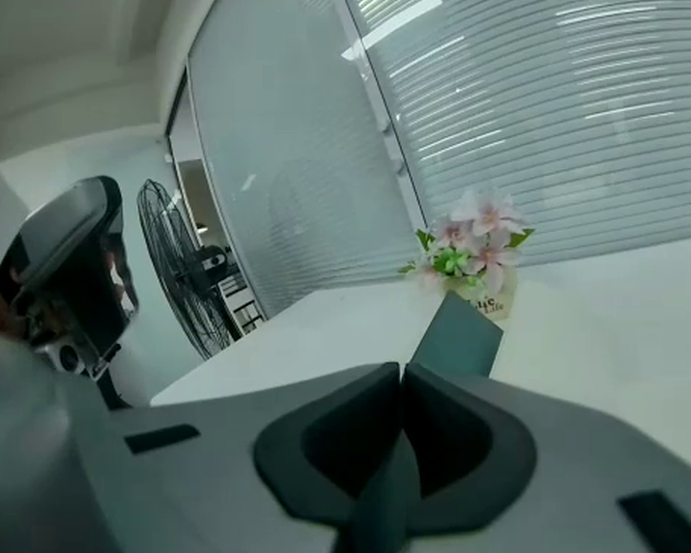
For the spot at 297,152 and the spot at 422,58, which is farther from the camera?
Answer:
The spot at 297,152.
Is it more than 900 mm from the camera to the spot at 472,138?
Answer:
No.
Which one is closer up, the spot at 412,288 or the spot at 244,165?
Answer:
The spot at 412,288.
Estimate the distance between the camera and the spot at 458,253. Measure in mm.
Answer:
~244 mm.
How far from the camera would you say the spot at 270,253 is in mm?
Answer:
~1046 mm.
